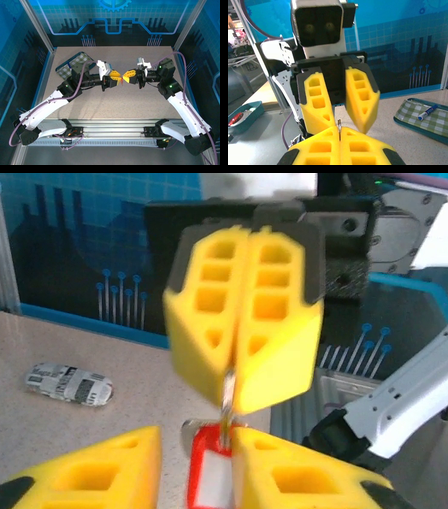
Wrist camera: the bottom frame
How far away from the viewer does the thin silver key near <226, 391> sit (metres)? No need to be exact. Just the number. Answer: 0.09
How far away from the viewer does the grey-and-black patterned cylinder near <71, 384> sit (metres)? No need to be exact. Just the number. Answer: 0.58
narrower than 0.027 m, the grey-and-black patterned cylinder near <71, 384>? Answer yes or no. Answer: no
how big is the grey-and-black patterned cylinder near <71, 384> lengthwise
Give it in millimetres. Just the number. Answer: 158
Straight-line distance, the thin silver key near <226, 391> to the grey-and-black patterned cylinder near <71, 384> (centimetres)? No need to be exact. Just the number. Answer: 55
